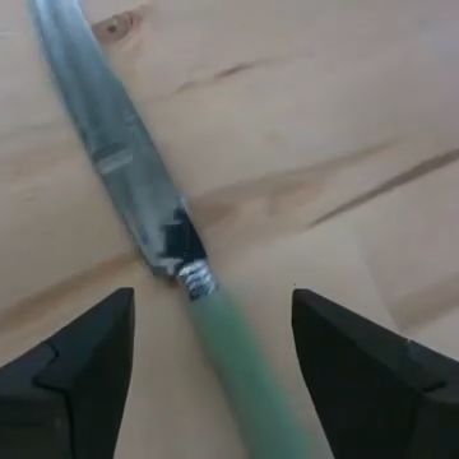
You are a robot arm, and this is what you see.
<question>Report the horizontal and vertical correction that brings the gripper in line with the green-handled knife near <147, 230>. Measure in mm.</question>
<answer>19 mm left and 13 mm up</answer>
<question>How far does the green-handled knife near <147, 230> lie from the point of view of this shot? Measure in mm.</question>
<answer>127 mm</answer>
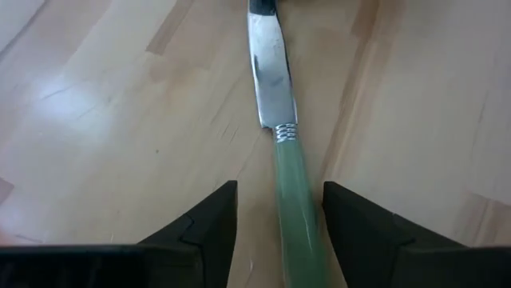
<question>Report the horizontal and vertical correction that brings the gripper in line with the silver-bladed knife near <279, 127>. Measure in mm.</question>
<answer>0 mm left and 22 mm up</answer>
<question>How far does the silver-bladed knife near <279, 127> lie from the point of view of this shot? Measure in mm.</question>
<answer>122 mm</answer>
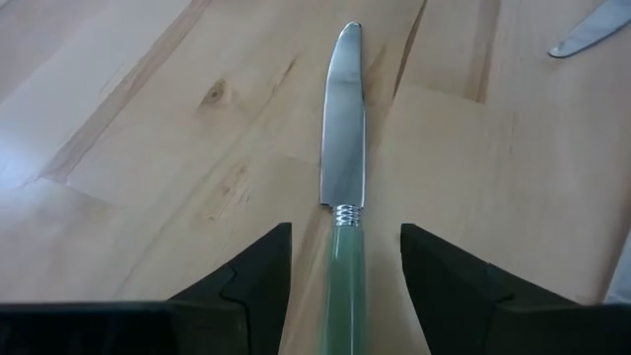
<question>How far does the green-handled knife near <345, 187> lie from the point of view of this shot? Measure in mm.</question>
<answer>134 mm</answer>
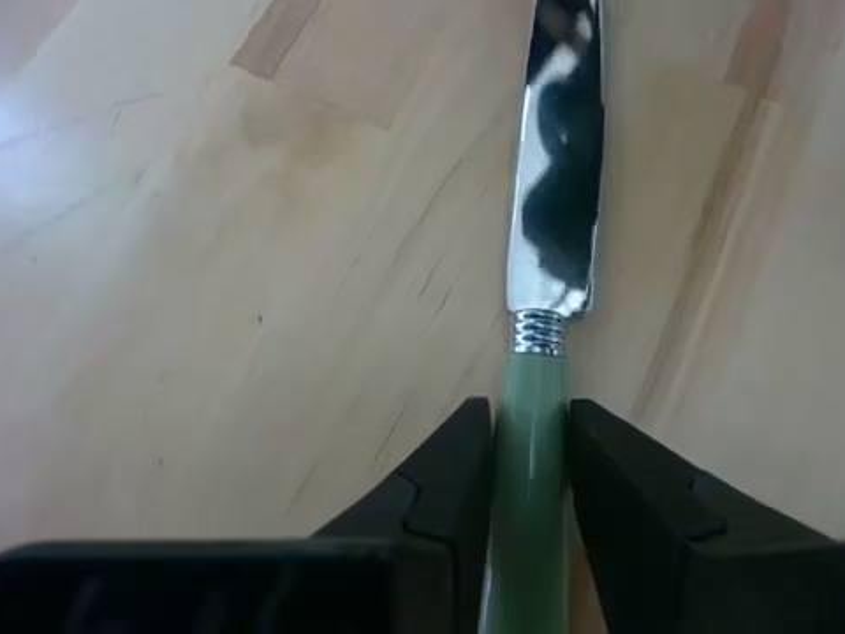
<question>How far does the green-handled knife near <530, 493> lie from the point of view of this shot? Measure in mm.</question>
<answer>98 mm</answer>
